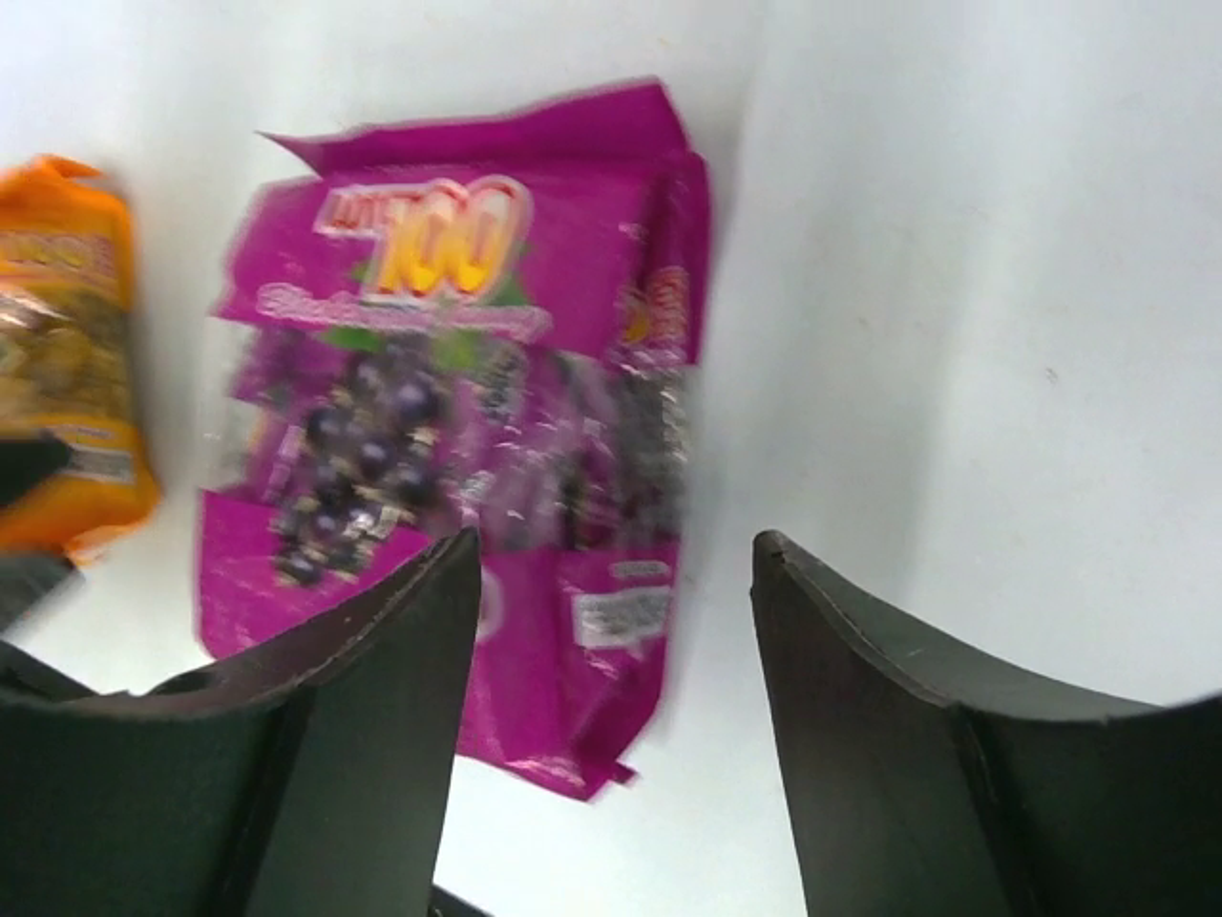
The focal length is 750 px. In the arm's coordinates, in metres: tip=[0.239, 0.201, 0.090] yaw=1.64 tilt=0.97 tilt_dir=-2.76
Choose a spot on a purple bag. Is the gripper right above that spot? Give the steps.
Purple bag: at (472, 300)
Spot straight below the gripper: (718, 508)
Error right in the picture ≈ -0.044 m
Error up in the picture ≈ 0.054 m
Picture right, in the arm's axes = (cos(yaw), sin(yaw)) = (cos(1.64), sin(1.64)) = (-0.069, 0.998)
Picture up, in the arm's axes = (-sin(yaw), cos(yaw)) = (-0.998, -0.069)
Move = error right * picture right + error up * picture up = -0.044 * (-0.069, 0.998) + 0.054 * (-0.998, -0.069) = (-0.051, -0.048) m
Target = tip + move = (0.239, 0.201) + (-0.051, -0.048) = (0.188, 0.153) m
Distance to move = sqrt((-0.051)^2 + (-0.048)^2) = 0.070 m
Lined up (within 0.02 m)? 0.070 >= 0.02, so no
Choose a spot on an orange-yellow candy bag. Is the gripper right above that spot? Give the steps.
Orange-yellow candy bag: at (65, 230)
Spot straight below the gripper: (718, 508)
Error right in the picture ≈ -0.246 m
Error up in the picture ≈ 0.103 m
Picture right, in the arm's axes = (cos(yaw), sin(yaw)) = (cos(1.64), sin(1.64)) = (-0.069, 0.998)
Picture up, in the arm's axes = (-sin(yaw), cos(yaw)) = (-0.998, -0.069)
Move = error right * picture right + error up * picture up = -0.246 * (-0.069, 0.998) + 0.103 * (-0.998, -0.069) = (-0.086, -0.253) m
Target = tip + move = (0.239, 0.201) + (-0.086, -0.253) = (0.153, -0.052) m
Distance to move = sqrt((-0.086)^2 + (-0.253)^2) = 0.267 m
Lined up (within 0.02 m)? 0.267 >= 0.02, so no
